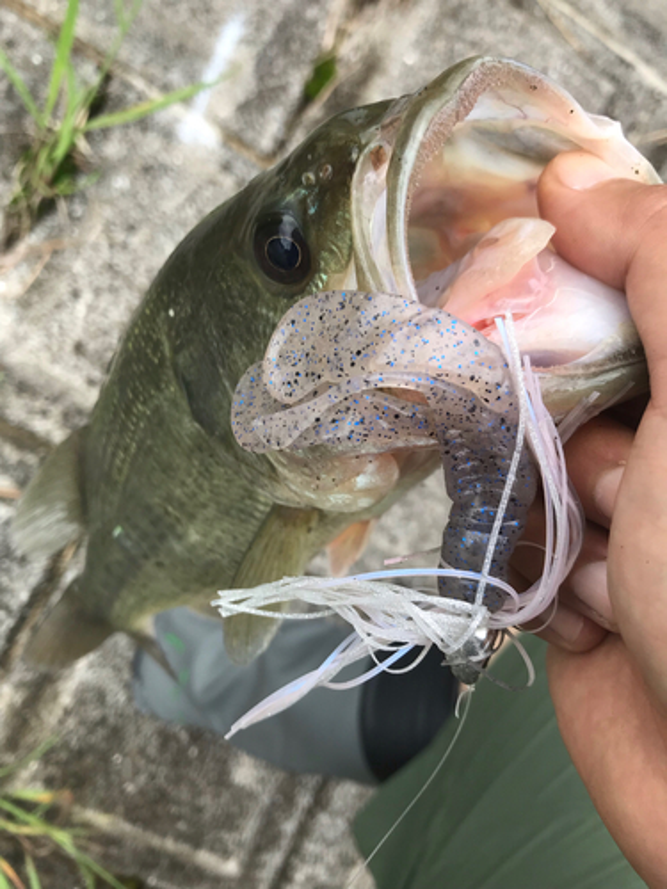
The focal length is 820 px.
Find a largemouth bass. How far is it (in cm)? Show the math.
Pixel: (233, 310)
Edge pixels: (31, 646), (570, 96)
Apparent span = sqrt((570 - 31)**2 + (646 - 96)**2) = 770 px
Physical span ~ 20.3 cm
Depth = focal length * physical span / apparent span = 820 * 20.3 / 770 = 21.6 cm
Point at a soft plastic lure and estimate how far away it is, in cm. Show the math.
Pixel: (440, 416)
Edge pixels: (354, 292), (472, 680)
Apparent span = sqrt((472 - 354)**2 + (680 - 292)**2) = 406 px
Physical span ~ 8.3 cm
Depth = focal length * physical span / apparent span = 820 * 8.3 / 406 = 16.8 cm
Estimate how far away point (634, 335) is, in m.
0.176
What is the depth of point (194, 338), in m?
0.232
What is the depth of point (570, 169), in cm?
19.0
